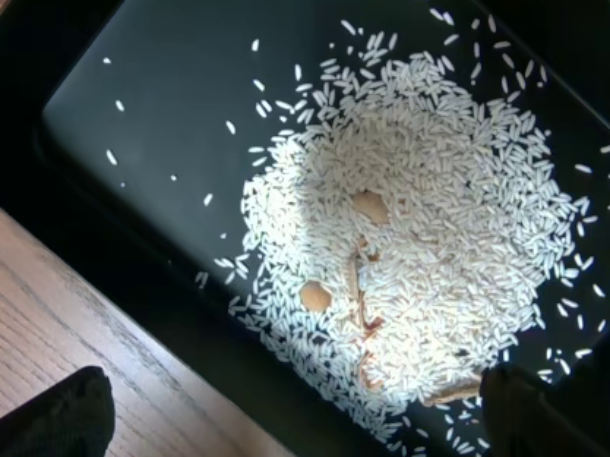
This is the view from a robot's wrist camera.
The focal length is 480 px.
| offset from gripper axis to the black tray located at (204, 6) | 4 cm to the left, then 7 cm up. |
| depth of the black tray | 19 cm. |
